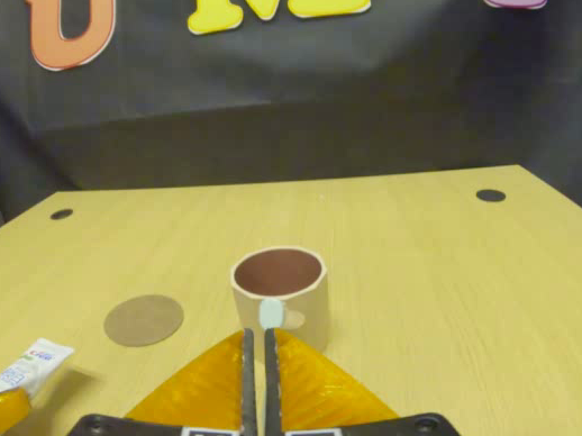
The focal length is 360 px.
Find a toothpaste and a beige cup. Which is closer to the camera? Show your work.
Toothpaste: pixel (34, 366), depth ≈ 21.1 cm
Beige cup: pixel (279, 274), depth ≈ 30.9 cm
Depths: 21.1 < 30.9
Closer to the camera: toothpaste
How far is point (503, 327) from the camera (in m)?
0.26
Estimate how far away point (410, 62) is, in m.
0.58
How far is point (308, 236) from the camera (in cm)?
50.1
